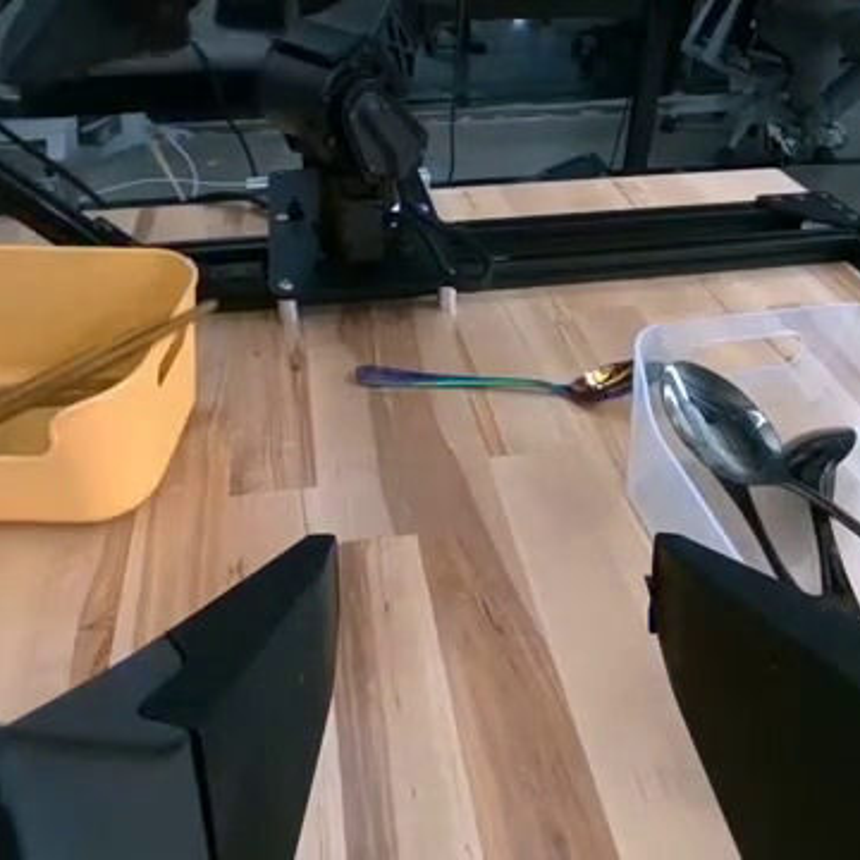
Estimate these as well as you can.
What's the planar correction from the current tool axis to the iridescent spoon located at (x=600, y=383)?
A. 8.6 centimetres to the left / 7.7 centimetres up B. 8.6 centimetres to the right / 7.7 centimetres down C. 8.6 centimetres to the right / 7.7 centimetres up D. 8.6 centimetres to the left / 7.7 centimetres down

B.

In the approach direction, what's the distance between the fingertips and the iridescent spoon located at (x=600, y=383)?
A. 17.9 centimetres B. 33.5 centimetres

B.

